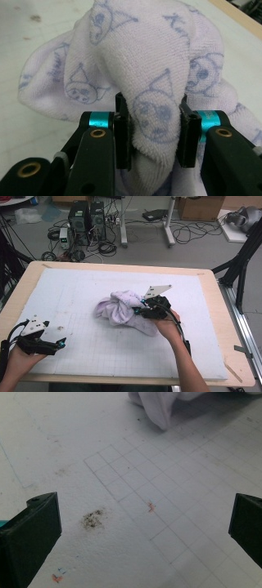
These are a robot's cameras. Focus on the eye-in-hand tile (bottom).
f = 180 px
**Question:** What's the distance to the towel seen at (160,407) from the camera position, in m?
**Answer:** 0.202

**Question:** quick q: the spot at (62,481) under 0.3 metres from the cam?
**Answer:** yes

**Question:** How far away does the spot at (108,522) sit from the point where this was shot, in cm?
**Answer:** 15.8

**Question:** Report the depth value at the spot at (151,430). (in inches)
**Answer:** 9.0

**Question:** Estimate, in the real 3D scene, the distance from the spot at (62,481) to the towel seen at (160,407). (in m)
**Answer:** 0.137

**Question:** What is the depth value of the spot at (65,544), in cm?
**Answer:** 14.5

